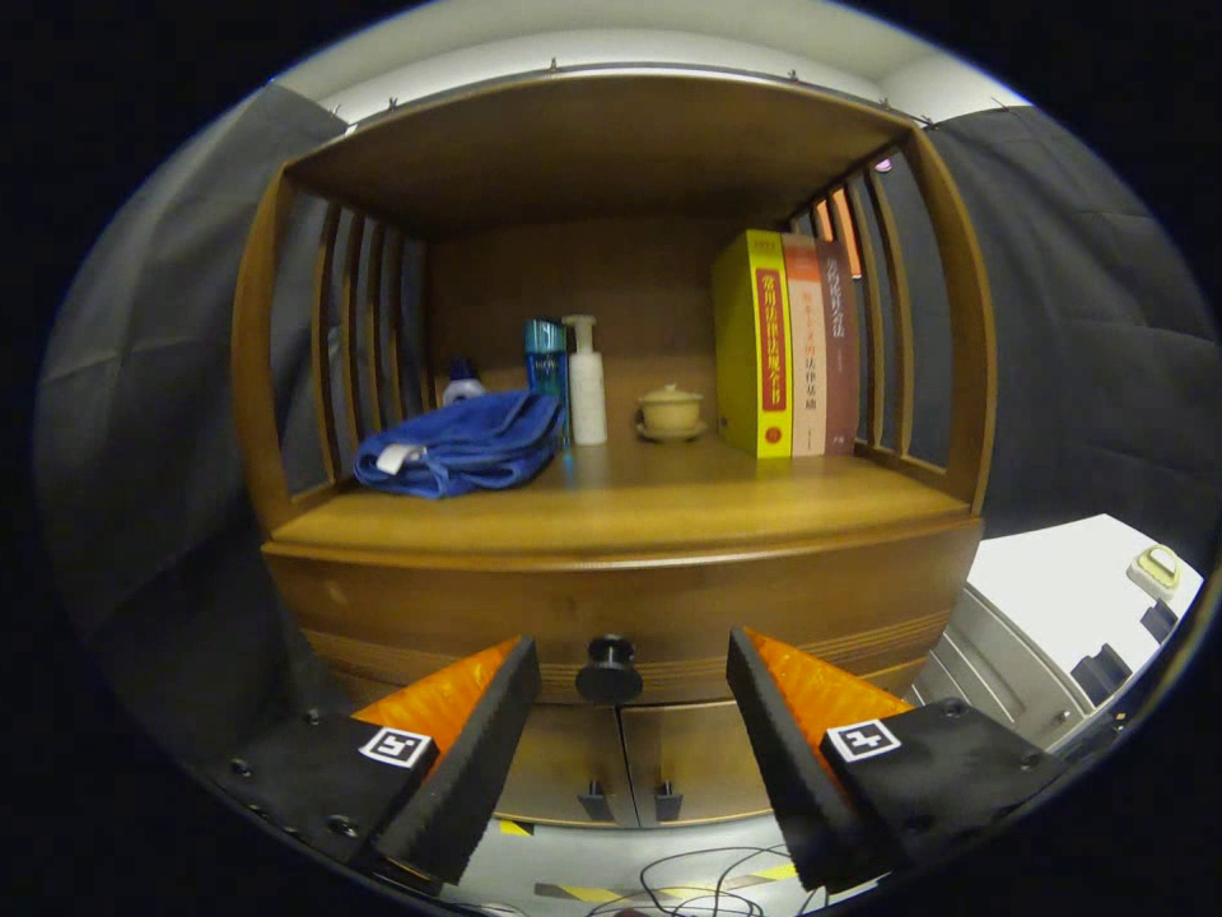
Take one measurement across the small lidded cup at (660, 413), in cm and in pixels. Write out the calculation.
True size ≈ 7.8 cm
Edge pixels: (637, 416), (700, 410)
Size in pixels = √((700 - 637)² + (416 - 410)²) = 63 px
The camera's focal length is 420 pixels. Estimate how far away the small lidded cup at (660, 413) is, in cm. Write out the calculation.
Depth = focal length · true size / size in pixels = 420 · 7.8 / 63 = 52.0 cm
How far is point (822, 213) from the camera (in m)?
0.409
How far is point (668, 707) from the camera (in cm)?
26.4
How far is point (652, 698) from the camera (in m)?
0.258
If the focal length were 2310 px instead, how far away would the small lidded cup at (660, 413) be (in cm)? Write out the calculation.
Depth = focal length · true size / size in pixels = 2310 · 7.8 / 63 = 286.0 cm
